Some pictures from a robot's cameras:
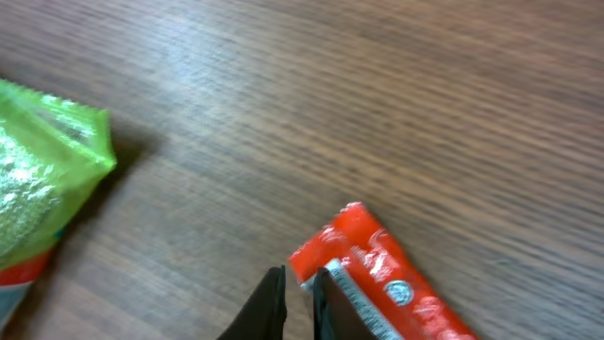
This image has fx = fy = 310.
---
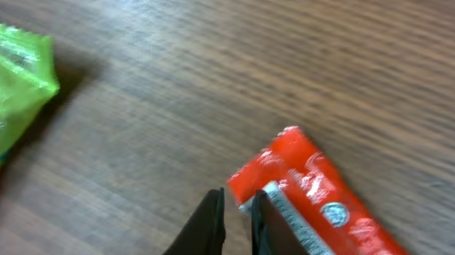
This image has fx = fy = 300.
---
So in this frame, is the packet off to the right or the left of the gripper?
left
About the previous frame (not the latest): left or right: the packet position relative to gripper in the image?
left
